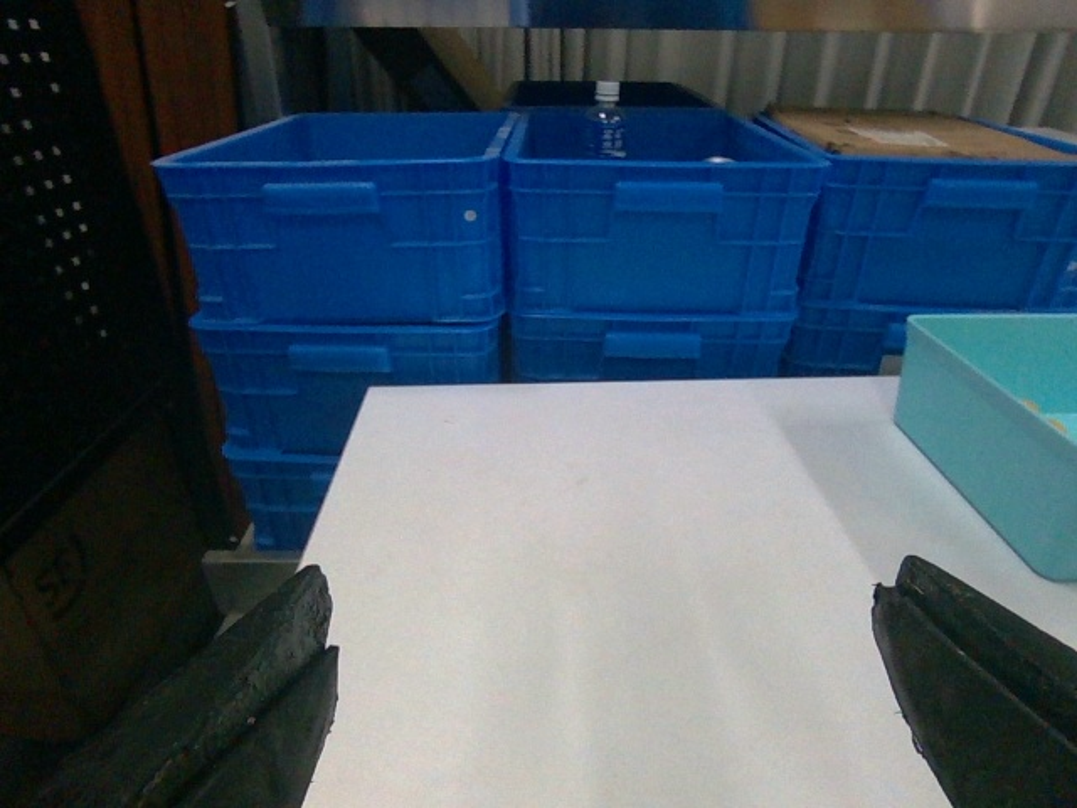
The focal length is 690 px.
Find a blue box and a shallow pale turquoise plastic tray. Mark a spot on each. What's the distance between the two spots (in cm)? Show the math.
Blue box: at (354, 217), depth ≈ 62.9 cm
Shallow pale turquoise plastic tray: at (993, 436), depth ≈ 47.9 cm
Offset in the image plane ≈ 53.3 cm
Depth offset = 62.9 - 47.9 = 15.0 cm
Distance = √(offset in the image plane² + depth offset²) = √(53.3² + 15.0²) = 55.4 cm
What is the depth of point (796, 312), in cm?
72.6
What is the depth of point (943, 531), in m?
0.491
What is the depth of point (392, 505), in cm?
52.3
